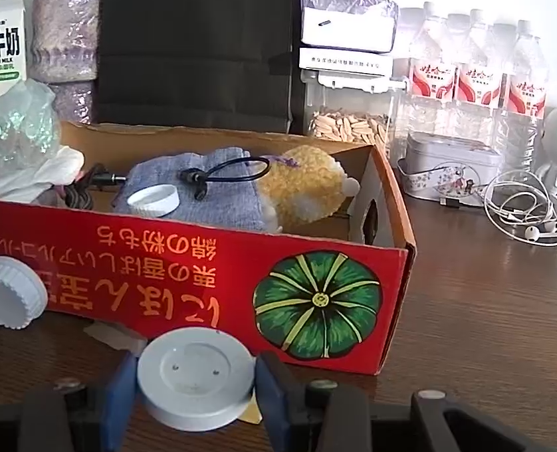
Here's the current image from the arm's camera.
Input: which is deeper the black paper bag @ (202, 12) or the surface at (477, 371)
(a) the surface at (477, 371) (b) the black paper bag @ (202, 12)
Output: b
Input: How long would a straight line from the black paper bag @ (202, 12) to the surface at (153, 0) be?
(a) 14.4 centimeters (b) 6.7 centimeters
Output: b
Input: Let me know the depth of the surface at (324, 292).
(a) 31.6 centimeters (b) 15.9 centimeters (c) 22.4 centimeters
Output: c
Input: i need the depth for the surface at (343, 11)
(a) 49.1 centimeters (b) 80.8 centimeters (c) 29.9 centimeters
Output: a
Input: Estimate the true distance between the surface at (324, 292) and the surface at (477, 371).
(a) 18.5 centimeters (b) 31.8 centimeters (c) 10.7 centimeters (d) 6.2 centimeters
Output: c
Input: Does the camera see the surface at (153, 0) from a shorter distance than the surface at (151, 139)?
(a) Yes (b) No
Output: b
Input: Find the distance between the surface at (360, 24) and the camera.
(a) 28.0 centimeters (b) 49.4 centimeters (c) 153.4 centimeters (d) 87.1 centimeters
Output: b
